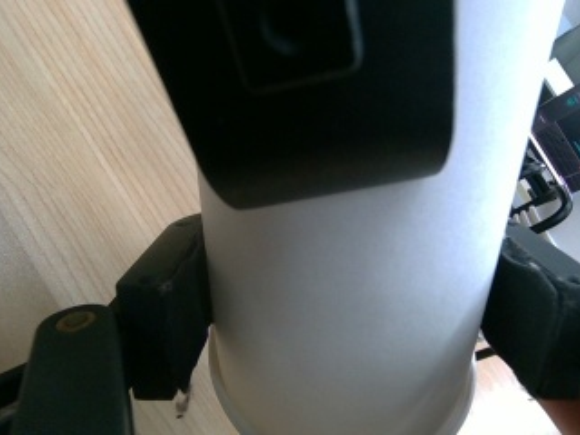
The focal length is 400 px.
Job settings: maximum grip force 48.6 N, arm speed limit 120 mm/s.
Judging from the image, how far is the point at (265, 367) from the point at (46, 44), in cm?
Answer: 16.6 cm
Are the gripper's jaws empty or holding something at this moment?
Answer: Holding something
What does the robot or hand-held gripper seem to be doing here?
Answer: Gripping a pale cylindrical object
Let me check the distance from the point at (352, 301) to the spot at (343, 272). Report lengths in cm.
Answer: 0.6 cm
What's the distance from my viewpoint to the spot at (343, 272), in cm?
Answer: 5.8 cm
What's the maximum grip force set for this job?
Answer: 48.6 N
For this image, determine the depth of the point at (107, 202). Report lengths in cm.
Answer: 14.7 cm
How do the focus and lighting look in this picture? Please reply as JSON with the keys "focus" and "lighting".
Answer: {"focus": "somewhat soft", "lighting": "bright, with dark shadowed areas on the black parts"}
